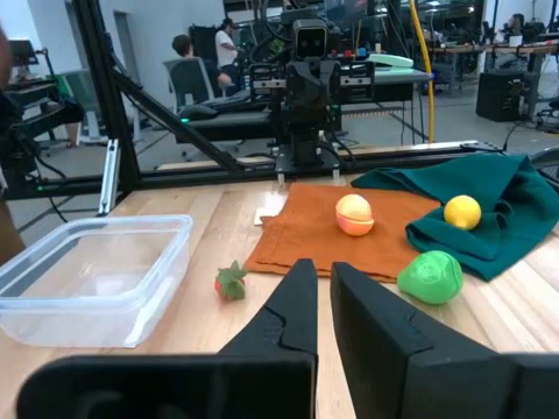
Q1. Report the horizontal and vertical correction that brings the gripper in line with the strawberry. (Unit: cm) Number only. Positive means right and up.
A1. (-6.3, -14.7)

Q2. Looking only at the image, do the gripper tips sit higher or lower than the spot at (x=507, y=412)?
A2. higher

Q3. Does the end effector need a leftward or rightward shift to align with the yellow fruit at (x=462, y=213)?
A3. right

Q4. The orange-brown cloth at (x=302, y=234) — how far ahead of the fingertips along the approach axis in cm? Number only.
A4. 37.2

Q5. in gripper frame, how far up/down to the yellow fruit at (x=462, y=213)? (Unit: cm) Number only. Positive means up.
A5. -11.2

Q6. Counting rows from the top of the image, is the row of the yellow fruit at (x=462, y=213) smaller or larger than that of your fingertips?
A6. smaller

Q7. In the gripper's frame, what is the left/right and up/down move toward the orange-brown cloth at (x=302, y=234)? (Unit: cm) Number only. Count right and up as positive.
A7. (1.9, -15.0)

